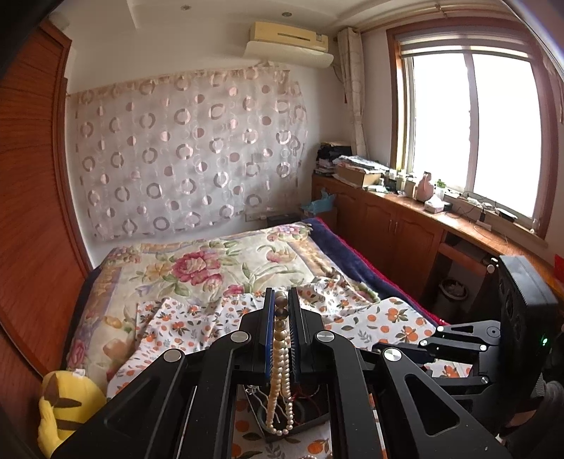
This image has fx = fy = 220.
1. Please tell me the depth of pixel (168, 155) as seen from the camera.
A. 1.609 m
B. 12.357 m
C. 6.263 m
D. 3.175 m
A
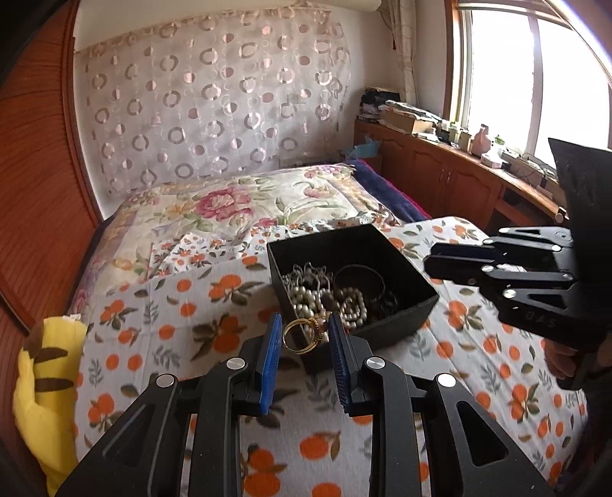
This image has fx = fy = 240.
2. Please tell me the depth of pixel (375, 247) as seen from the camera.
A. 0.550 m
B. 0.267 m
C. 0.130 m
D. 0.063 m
B
